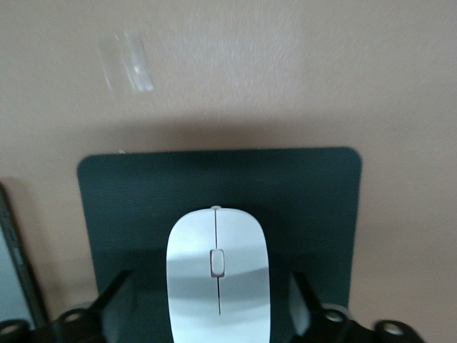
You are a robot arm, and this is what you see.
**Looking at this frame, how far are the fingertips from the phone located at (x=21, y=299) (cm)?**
About 11.4 cm.

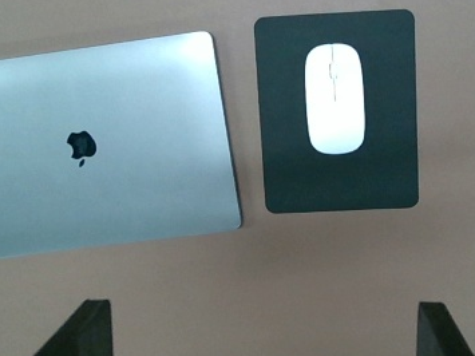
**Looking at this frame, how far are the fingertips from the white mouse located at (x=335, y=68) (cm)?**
About 38.5 cm.

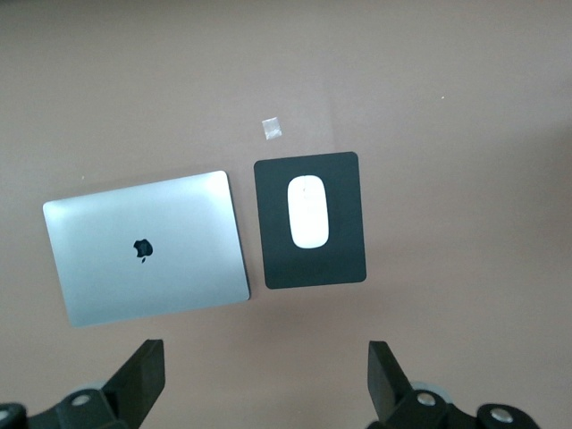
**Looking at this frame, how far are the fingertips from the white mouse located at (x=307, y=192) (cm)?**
About 39.2 cm.

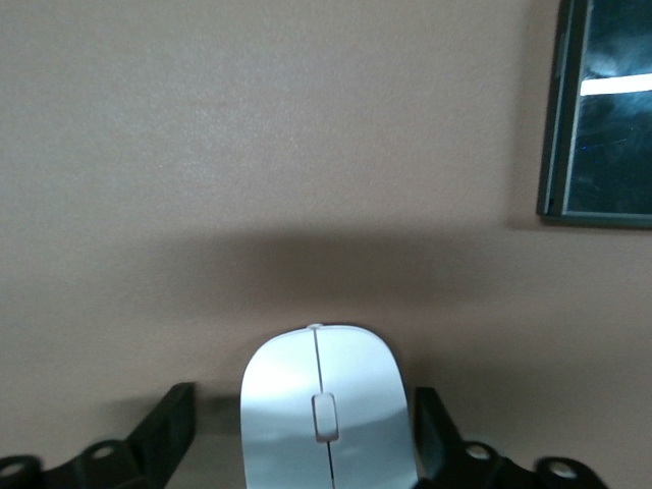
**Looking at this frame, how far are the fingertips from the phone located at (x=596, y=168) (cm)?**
About 13.9 cm.

